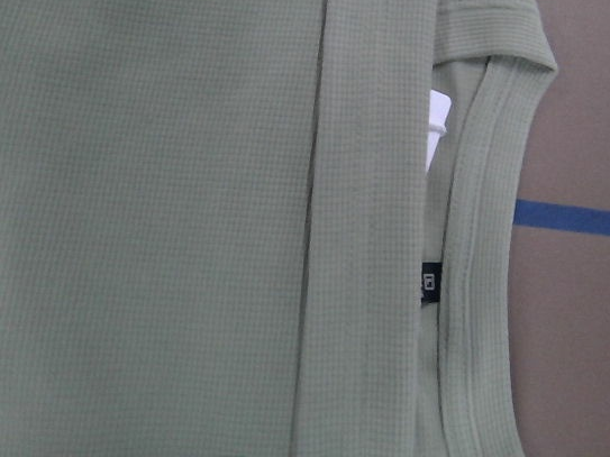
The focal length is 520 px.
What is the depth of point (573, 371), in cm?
19.7
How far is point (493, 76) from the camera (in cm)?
20.5
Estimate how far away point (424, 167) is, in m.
0.20
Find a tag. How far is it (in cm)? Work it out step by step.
Position in the image: (430, 268)
Edge pixels: (431, 262), (431, 302)
Size in the image = 302 − 262 = 40 px
Real size ≈ 1.5 cm
Distance from the camera = focal length × real size / size in the image = 520 × 1.5 / 40 = 19.5 cm
